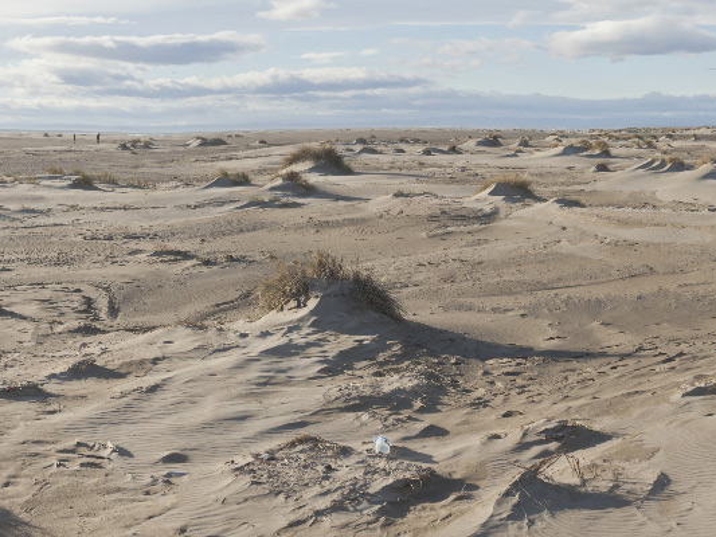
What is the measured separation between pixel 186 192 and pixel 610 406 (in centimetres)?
1690

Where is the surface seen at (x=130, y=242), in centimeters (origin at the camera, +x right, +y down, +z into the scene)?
(-311, -36, 1674)

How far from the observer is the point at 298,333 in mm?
9351

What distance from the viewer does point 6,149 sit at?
57774 millimetres

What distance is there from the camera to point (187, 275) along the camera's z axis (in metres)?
13.5

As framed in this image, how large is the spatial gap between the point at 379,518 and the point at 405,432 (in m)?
1.55

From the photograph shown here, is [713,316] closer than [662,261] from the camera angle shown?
Yes

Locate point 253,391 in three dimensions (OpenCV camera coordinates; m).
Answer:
(-0.69, 0.81, 8.07)

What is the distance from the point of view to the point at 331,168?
29014 millimetres

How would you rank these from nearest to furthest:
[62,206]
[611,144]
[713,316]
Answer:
[713,316]
[62,206]
[611,144]

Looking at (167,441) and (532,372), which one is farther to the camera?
(532,372)

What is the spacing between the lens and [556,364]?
8886mm

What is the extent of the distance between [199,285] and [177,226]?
579 cm

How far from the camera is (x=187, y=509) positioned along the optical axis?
5.87 m

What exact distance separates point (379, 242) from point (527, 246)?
2.14 metres

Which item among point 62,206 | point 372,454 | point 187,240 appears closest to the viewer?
point 372,454

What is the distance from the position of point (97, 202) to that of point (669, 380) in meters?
15.9

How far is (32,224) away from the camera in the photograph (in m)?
18.8

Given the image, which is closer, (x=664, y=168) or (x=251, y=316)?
(x=251, y=316)

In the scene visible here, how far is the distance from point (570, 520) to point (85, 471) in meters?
2.62

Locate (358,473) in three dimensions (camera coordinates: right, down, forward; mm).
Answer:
(-1, 1032, 6168)

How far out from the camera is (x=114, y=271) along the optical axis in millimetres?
13884

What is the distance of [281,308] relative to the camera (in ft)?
33.3
